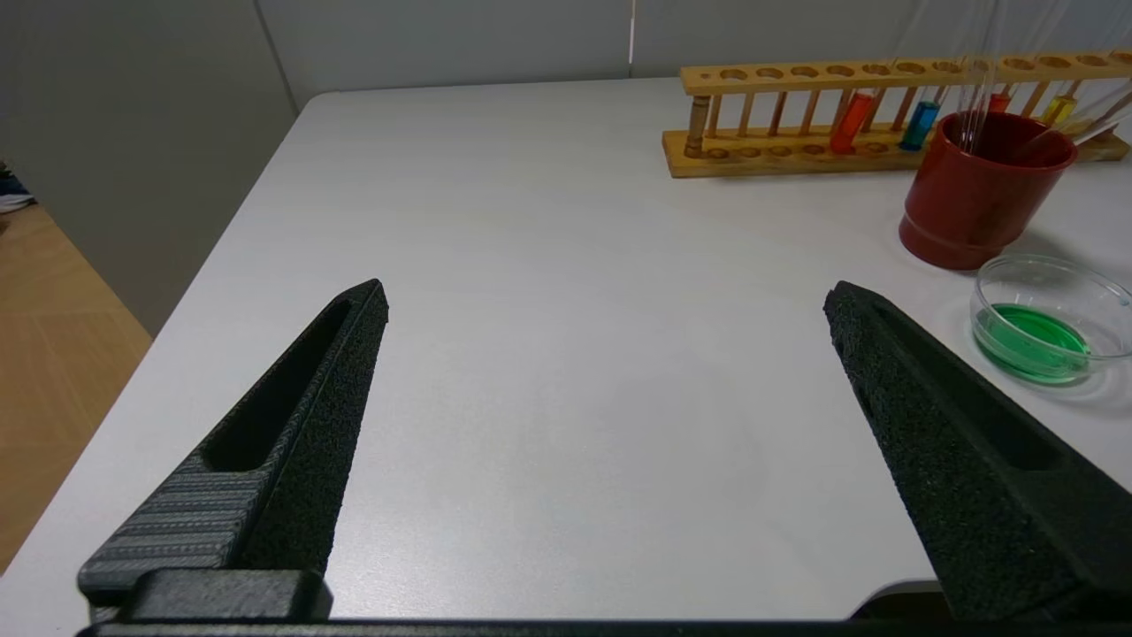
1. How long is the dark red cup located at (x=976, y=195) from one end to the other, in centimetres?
11.3 cm.
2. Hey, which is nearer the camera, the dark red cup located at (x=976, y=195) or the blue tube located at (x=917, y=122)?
The dark red cup.
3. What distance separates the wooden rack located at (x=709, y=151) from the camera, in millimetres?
523 mm.
